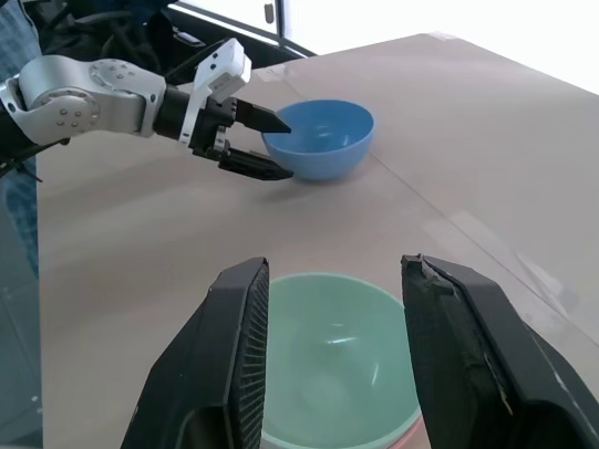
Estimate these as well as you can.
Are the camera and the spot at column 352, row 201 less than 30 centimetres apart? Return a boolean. False
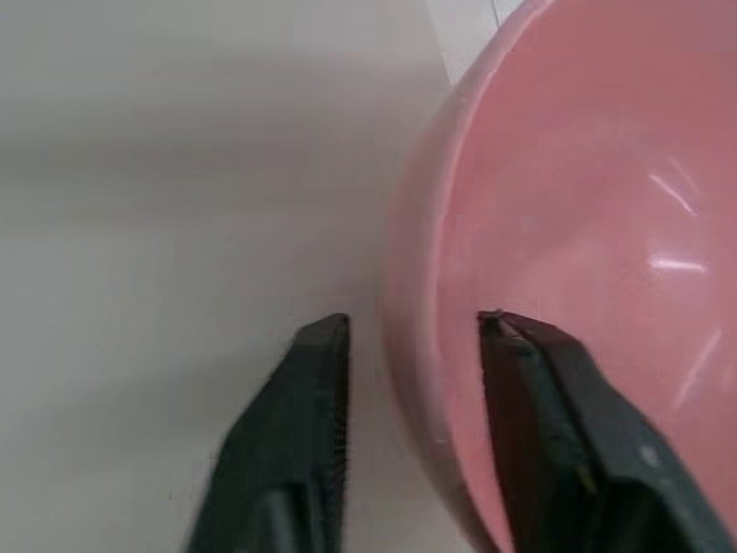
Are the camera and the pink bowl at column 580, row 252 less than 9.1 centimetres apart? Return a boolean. False
